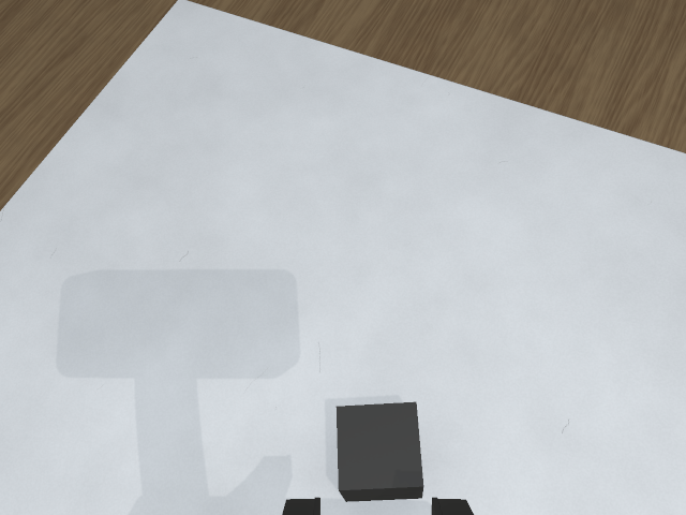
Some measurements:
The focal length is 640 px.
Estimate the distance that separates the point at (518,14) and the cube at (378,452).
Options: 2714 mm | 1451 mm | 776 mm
1451 mm
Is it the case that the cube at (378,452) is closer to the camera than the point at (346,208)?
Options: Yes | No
Yes
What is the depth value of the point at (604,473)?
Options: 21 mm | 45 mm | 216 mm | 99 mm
216 mm
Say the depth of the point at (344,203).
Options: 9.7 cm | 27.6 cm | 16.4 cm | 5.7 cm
27.6 cm
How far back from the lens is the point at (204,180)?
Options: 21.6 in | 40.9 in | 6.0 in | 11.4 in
11.4 in
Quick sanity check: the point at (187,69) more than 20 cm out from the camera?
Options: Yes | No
Yes
